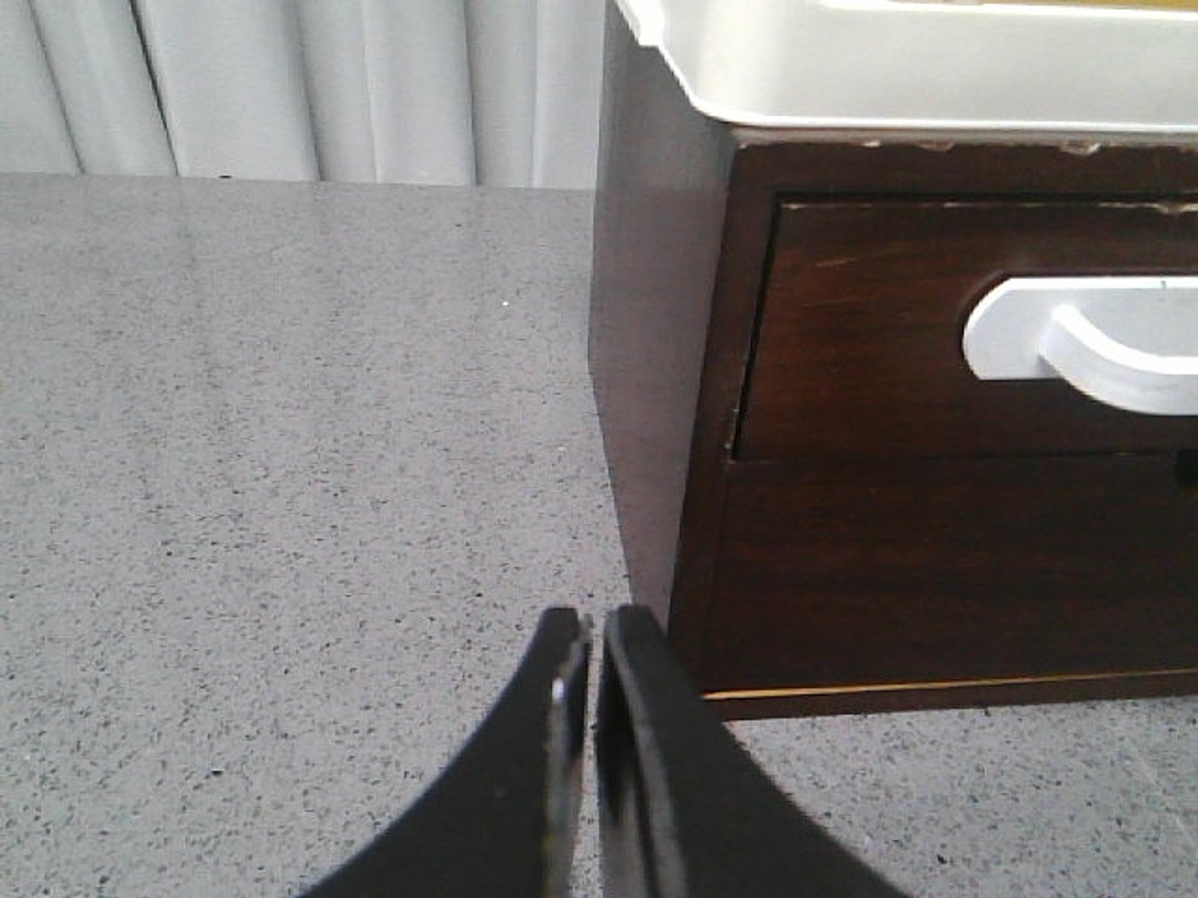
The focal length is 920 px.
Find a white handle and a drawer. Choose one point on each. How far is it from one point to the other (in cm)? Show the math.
White handle: pixel (1112, 335), depth ~ 24.4 cm
Drawer: pixel (858, 373), depth ~ 24.9 cm
Offset in the image plane ~ 6.5 cm
Depth offset = 24.9 - 24.4 = 0.5 cm
Straight-line distance = sqrt(offset in the image plane**2 + depth offset**2) = sqrt(6.5**2 + 0.5**2) = 6.5 cm
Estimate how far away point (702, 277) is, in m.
0.241
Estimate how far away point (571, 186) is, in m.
0.725
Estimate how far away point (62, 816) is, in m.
0.289
